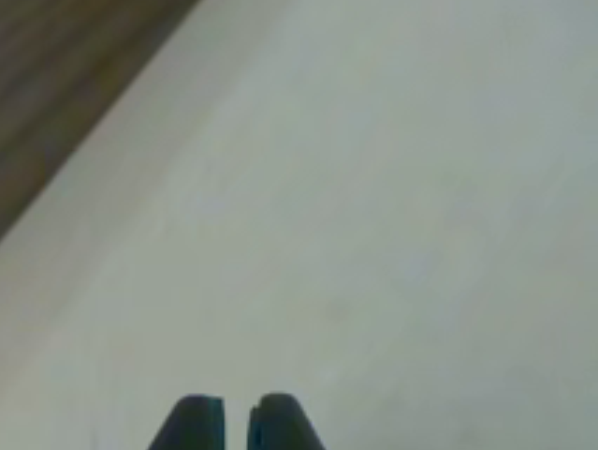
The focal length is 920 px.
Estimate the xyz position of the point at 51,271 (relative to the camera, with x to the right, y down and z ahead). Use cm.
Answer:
(-5.7, 1.0, 20.9)

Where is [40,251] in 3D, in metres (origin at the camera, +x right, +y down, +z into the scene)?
(-0.064, 0.006, 0.224)

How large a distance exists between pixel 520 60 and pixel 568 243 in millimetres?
39

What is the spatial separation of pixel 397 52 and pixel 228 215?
0.133 ft

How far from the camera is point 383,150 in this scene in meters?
0.14

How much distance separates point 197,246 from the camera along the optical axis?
16.0cm

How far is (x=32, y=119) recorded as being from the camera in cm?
26.7

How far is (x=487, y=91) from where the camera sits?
13.2 cm

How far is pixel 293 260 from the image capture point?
0.444ft

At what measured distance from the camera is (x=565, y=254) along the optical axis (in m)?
0.10

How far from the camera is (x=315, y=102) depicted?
16.6cm

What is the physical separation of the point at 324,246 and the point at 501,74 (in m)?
0.04

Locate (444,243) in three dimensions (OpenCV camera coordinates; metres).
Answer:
(0.018, 0.002, 0.116)

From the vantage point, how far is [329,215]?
137 millimetres

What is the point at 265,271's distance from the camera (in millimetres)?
139
